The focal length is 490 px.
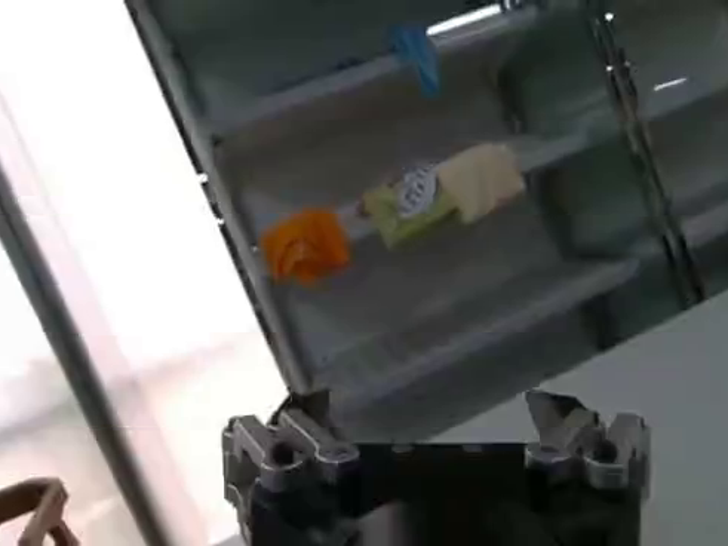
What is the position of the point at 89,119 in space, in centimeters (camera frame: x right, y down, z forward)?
(-87.2, -49.0, 162.3)

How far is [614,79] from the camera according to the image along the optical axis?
109.9 centimetres

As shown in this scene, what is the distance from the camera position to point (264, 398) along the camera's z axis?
5.558 ft

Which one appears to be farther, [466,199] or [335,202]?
[335,202]

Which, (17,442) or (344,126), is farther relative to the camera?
(17,442)

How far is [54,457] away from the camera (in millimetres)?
1681

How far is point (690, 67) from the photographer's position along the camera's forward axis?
5.447 feet

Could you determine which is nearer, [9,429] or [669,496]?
[669,496]

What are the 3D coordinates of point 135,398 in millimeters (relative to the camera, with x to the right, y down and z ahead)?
(-759, 419, 1678)

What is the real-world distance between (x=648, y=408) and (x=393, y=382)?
0.706 m

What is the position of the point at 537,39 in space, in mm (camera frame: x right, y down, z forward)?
(468, -629, 1287)

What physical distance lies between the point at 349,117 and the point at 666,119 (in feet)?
3.637

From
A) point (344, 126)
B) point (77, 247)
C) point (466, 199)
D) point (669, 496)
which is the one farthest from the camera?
point (77, 247)

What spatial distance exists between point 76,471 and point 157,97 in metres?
1.265

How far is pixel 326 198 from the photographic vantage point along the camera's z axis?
1.529 metres

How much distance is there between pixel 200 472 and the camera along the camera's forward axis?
170.0 centimetres

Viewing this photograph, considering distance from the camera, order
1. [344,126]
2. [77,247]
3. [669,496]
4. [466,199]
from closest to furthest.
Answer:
[669,496] < [466,199] < [344,126] < [77,247]

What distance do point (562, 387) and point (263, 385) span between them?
4.165 feet

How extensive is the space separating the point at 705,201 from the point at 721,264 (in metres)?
0.238

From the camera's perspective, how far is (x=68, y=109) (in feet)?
5.321

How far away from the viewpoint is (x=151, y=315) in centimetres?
166.8

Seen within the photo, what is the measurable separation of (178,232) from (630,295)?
1.521 metres

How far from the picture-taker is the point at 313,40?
153.2cm
